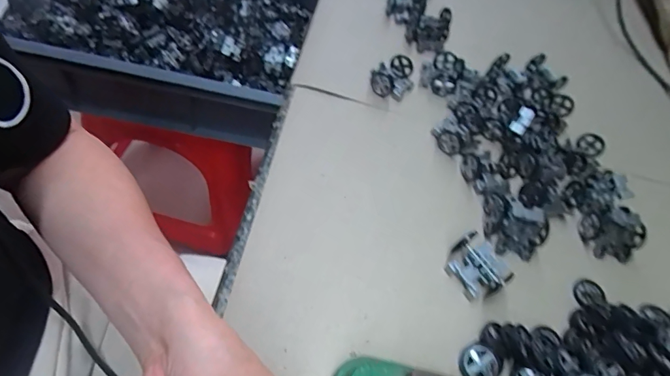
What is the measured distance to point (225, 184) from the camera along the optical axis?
0.77 meters

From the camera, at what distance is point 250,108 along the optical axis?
0.58m

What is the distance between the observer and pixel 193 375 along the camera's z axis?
21.0 cm

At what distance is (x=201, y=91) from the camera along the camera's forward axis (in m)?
0.58

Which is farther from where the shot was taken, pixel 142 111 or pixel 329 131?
pixel 142 111

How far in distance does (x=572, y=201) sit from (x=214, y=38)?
1.847 feet

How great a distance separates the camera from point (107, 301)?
25.8 cm

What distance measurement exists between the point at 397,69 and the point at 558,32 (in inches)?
21.89

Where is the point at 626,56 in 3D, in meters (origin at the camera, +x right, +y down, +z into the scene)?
(0.440, -0.198, 0.630)

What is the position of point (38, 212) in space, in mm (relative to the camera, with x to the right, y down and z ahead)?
(-212, 18, 297)

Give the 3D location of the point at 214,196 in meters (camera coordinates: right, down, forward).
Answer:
(-0.227, 0.016, 0.786)

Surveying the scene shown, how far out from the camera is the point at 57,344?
0.35 m

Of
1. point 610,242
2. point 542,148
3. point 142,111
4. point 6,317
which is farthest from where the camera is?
point 142,111

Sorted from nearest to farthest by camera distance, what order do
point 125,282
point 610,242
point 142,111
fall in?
point 125,282, point 610,242, point 142,111

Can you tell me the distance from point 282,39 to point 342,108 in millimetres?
355

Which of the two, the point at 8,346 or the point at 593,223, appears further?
the point at 593,223

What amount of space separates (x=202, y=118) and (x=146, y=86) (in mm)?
89

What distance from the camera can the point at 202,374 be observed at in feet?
0.69

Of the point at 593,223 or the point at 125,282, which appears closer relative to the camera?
the point at 125,282

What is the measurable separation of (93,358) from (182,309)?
8.69 inches

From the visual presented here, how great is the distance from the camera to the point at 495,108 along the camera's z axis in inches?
17.93

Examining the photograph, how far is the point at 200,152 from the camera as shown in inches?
29.64

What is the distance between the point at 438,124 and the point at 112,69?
17.32 inches
